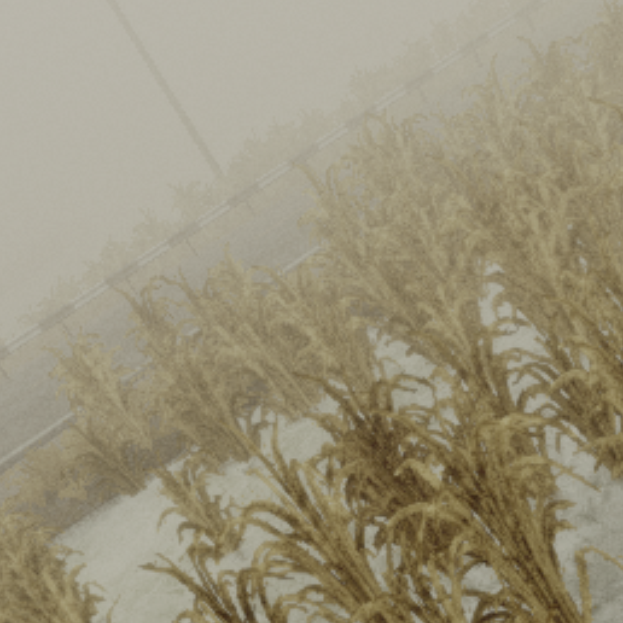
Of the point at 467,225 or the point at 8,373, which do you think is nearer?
the point at 467,225

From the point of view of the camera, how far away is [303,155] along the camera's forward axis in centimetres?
2129

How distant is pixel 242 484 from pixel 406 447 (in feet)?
13.5

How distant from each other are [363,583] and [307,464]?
1.07 m

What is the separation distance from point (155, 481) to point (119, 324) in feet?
26.2

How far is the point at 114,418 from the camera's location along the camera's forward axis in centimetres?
988

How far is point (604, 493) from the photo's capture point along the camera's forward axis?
17.9 feet

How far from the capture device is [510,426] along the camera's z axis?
373 centimetres

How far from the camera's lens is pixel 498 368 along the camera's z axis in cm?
531

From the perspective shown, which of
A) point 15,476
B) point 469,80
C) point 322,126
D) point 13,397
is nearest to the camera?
point 15,476

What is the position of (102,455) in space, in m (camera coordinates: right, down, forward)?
(-2.49, 1.68, 9.06)

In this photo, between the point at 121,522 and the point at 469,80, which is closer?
the point at 121,522

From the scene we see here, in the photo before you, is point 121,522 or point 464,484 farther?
point 121,522

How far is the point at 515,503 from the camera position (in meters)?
3.95

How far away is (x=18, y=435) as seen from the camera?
1361 centimetres

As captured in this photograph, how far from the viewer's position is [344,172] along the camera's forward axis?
734 inches

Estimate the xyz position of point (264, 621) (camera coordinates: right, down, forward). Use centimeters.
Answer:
(-41, 254, 646)

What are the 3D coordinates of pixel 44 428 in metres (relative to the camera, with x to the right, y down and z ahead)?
(-4.64, 2.01, 13.18)

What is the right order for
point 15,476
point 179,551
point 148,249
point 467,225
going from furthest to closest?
point 148,249, point 15,476, point 179,551, point 467,225

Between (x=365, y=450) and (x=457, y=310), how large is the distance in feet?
7.31

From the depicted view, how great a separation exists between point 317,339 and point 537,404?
2.05 meters

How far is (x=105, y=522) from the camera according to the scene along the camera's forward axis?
9.66 m
